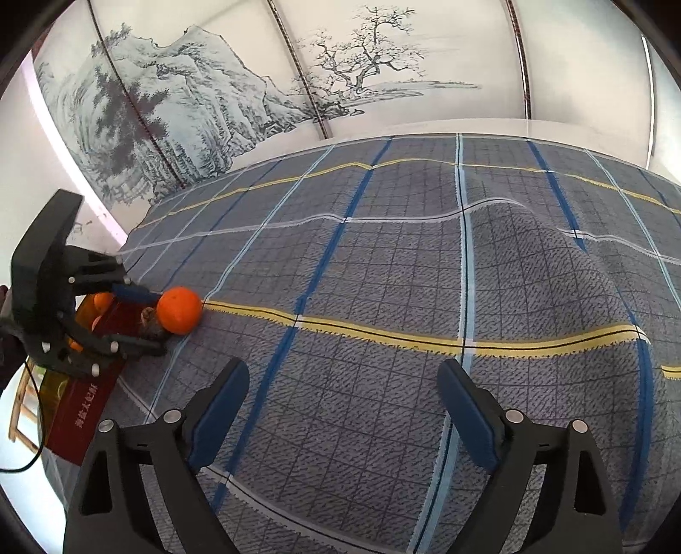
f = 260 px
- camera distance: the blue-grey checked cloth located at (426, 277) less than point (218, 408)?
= no
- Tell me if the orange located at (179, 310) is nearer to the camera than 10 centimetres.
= no
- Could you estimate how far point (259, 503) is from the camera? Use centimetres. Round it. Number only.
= 10
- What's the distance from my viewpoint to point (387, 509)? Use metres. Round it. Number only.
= 0.08
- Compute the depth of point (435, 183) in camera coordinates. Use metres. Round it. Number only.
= 0.23
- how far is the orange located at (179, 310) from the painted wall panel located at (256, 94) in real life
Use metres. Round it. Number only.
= 0.58
